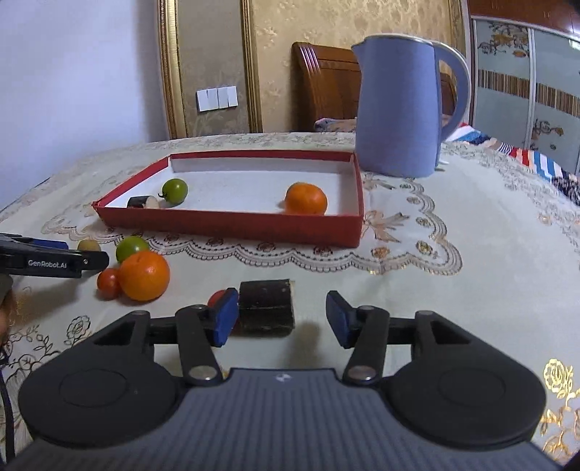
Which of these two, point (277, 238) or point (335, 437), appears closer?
point (335, 437)

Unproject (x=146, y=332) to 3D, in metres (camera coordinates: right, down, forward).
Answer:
(-0.043, 0.033, 0.074)

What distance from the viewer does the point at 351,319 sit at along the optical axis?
91 mm

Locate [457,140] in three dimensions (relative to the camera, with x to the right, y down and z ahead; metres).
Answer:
(1.063, -0.542, 1.319)

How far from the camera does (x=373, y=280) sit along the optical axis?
205mm

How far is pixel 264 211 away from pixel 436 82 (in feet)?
1.130

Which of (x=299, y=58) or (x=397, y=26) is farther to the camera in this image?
(x=397, y=26)

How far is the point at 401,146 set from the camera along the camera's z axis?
0.378m

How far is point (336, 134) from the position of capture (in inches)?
25.64

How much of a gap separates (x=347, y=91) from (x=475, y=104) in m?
2.618

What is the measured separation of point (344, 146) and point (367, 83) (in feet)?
0.588

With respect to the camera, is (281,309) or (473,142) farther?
(473,142)

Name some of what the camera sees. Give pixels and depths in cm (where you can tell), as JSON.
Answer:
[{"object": "red tomato", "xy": [216, 297]}, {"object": "blue kettle", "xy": [399, 105], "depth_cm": 35.4}]

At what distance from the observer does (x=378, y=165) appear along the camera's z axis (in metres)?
0.406

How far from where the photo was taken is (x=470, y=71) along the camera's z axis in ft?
7.456

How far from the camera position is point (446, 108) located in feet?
6.135

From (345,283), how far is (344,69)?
139.7cm

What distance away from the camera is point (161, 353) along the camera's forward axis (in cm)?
14.8
